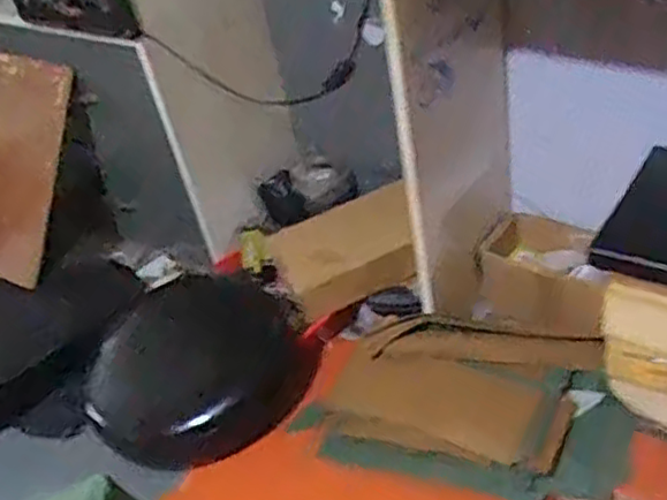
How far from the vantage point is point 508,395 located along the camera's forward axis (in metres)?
1.082

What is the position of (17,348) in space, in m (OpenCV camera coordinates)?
(-0.536, 0.171, 1.360)

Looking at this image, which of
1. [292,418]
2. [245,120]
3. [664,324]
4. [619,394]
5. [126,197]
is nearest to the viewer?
[664,324]

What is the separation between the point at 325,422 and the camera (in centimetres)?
114.4

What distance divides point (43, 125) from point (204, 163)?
0.285 m

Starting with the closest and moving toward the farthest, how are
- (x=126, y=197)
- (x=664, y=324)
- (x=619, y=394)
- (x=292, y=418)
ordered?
(x=664, y=324) → (x=619, y=394) → (x=292, y=418) → (x=126, y=197)

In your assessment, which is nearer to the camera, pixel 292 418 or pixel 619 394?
pixel 619 394

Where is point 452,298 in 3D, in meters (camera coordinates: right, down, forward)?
(0.205, 0.084, 1.248)

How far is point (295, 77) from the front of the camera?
146.3cm

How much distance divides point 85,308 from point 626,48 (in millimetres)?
1070

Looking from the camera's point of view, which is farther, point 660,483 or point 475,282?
point 475,282

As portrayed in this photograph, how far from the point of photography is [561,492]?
0.990m

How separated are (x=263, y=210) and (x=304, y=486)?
0.558 m

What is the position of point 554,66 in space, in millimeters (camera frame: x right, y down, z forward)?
(346, -288, 1116)

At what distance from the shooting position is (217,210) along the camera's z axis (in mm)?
1406

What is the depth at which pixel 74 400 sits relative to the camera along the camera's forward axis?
1.227 metres

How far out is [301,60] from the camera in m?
1.434

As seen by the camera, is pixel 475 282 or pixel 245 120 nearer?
pixel 475 282

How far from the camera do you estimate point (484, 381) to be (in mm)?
1091

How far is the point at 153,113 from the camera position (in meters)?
1.304

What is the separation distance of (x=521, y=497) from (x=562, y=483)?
0.062m

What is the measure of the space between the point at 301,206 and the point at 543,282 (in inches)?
20.29

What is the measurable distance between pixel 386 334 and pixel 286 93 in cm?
56.8
